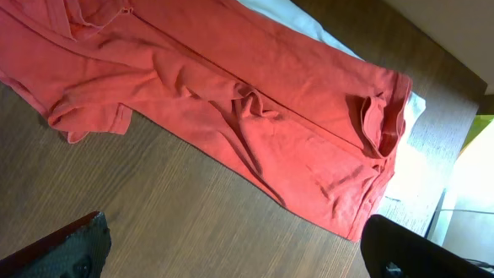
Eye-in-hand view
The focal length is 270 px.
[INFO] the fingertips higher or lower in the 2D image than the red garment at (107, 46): lower
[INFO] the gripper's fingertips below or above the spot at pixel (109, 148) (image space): below
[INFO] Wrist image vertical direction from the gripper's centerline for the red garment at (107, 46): up
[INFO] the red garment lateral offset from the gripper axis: 129 mm left
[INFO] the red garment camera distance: 272 mm
